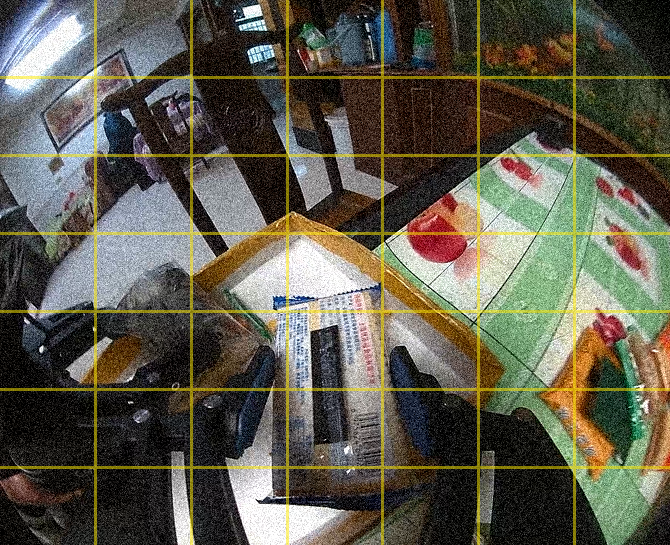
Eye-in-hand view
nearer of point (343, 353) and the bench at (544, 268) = point (343, 353)
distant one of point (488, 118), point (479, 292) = point (488, 118)
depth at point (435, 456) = 0.062 metres
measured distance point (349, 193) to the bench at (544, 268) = 0.609 metres
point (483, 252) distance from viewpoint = 0.197 metres
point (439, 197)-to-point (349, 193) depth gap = 0.489 metres
